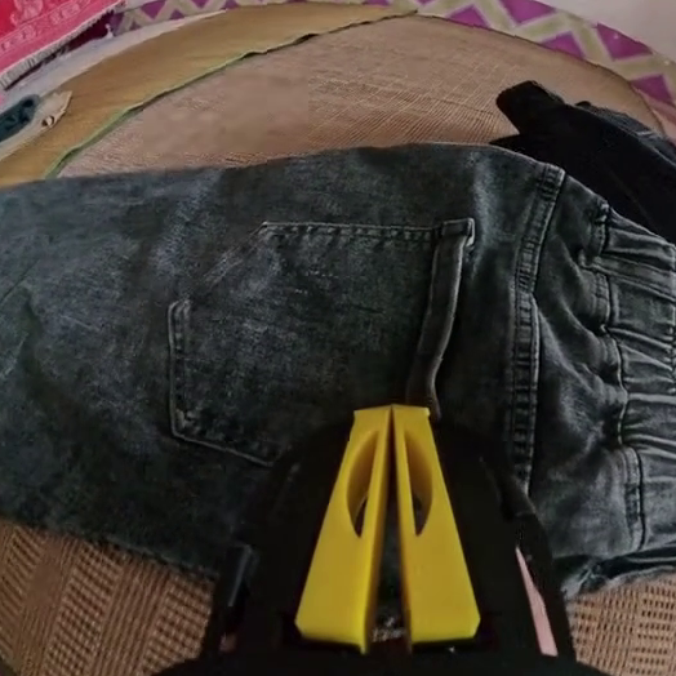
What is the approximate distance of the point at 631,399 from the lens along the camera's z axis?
19.1 cm

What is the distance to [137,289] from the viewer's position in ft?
0.96

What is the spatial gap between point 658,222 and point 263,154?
450mm

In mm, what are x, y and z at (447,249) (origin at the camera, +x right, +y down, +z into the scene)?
(71, -61, 241)

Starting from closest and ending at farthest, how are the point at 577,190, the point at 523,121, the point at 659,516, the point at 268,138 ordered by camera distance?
the point at 659,516, the point at 577,190, the point at 523,121, the point at 268,138

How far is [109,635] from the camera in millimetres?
183

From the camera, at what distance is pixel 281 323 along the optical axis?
0.821 feet

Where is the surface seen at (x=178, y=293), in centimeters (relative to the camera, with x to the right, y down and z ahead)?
(-12.4, -3.8, 28.1)

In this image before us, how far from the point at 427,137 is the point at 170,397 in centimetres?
47.3

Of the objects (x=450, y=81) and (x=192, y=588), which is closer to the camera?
(x=192, y=588)

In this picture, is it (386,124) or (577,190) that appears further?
(386,124)

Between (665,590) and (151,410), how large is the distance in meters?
0.41

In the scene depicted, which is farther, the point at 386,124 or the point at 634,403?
the point at 386,124

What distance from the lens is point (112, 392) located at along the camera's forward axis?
0.828 ft

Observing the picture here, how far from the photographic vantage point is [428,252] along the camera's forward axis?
0.25 meters

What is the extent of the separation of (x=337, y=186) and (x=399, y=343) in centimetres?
14.4

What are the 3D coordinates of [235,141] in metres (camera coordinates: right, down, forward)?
(-0.152, -0.285, 0.499)

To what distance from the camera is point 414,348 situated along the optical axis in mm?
231

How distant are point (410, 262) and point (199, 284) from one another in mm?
157

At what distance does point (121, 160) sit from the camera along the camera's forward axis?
0.51 m

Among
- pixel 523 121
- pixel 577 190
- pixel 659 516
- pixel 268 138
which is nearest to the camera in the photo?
pixel 659 516

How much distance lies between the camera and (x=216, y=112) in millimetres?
576

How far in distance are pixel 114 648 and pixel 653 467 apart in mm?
403
